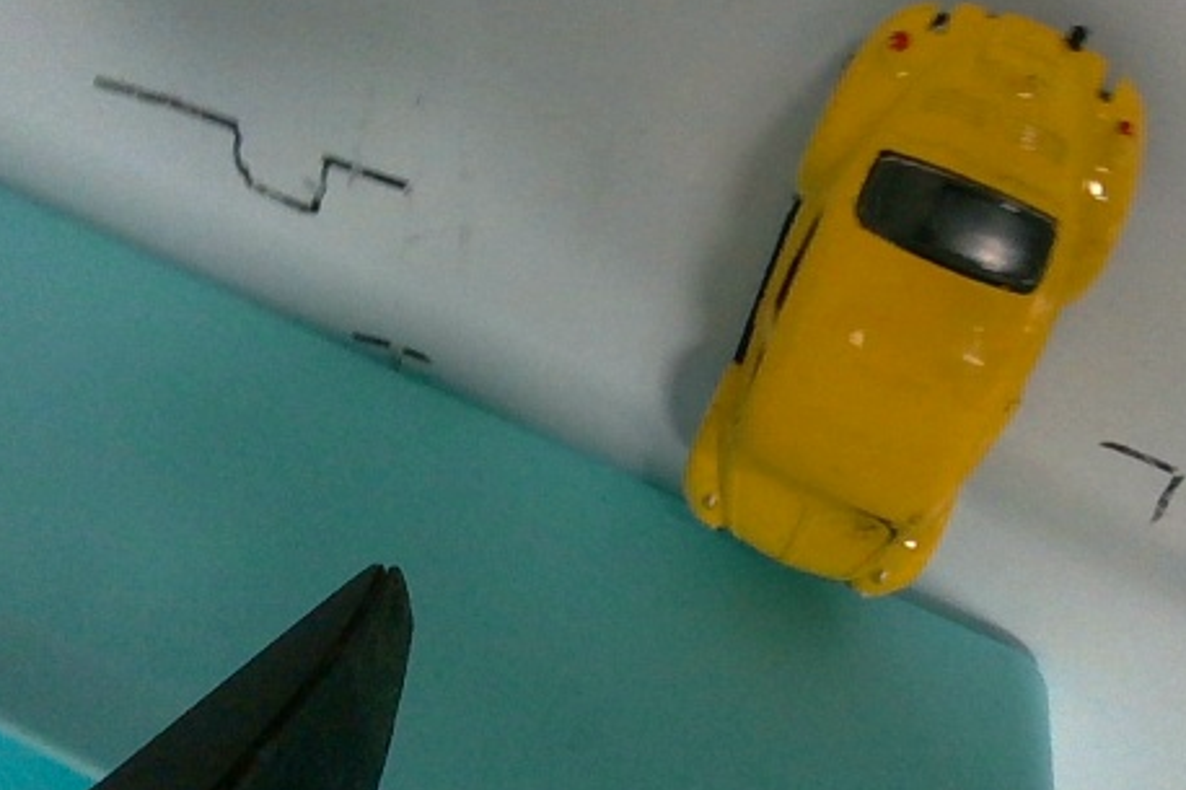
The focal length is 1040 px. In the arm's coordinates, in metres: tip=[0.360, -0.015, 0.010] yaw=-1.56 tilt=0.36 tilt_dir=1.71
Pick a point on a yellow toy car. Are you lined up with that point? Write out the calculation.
Yellow toy car: pixel (923, 304)
Going straight down, the gripper lands at: (906, 329)
Offset right in the picture: about 0.002 m
Offset up in the picture: about 0.004 m
Picture right, in the arm's axes = (cos(yaw), sin(yaw)) = (cos(-1.56), sin(-1.56)) = (0.011, -1.000)
Picture up, in the arm's axes = (-sin(yaw), cos(yaw)) = (1.000, 0.011)
Move = offset right * picture right + offset up * picture up = 0.002 * (0.011, -1.000) + 0.004 * (1.000, 0.011) = (0.004, -0.002) m
Target = tip + move = (0.360, -0.015) + (0.004, -0.002) = (0.364, -0.017) m
Length of the move = sqrt(0.004^2 + (-0.002)^2) = 0.004 m
Lined up (within 0.02 m)? 0.004 < 0.02, so yes
